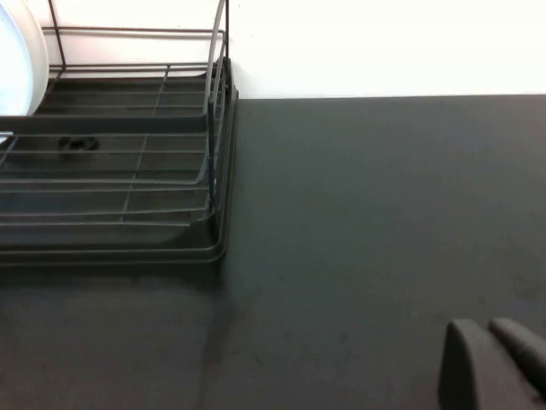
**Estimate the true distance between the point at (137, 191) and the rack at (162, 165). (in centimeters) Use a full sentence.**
The 3D distance between the point at (137, 191) and the rack at (162, 165) comes to 4 centimeters.

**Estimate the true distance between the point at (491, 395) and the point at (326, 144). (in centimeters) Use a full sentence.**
The 3D distance between the point at (491, 395) and the point at (326, 144) comes to 50 centimeters.

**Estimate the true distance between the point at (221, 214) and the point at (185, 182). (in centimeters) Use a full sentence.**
The 3D distance between the point at (221, 214) and the point at (185, 182) comes to 6 centimeters.

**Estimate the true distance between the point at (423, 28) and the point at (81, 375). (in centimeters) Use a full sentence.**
The 3D distance between the point at (423, 28) and the point at (81, 375) comes to 50 centimeters.

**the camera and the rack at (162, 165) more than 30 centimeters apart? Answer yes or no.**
yes

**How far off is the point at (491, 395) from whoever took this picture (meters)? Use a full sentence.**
The estimated depth of the point at (491, 395) from the camera is 0.09 meters.

